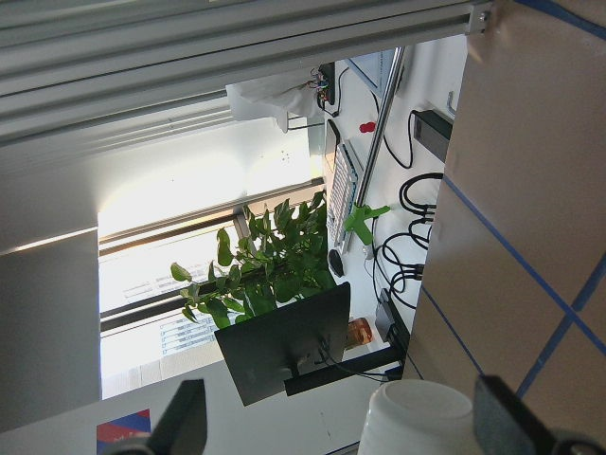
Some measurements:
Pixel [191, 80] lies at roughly 37.0 centimeters from the camera.
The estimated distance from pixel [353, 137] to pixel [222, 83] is 75.6 centimeters.
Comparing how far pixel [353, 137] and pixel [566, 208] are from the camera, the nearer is pixel [566, 208].
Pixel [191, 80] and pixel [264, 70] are 6.3 centimeters apart.
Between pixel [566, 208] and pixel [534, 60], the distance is 13.8 centimeters.
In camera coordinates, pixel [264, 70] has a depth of 38.4 centimeters.
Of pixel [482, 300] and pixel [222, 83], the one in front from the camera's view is pixel [222, 83].
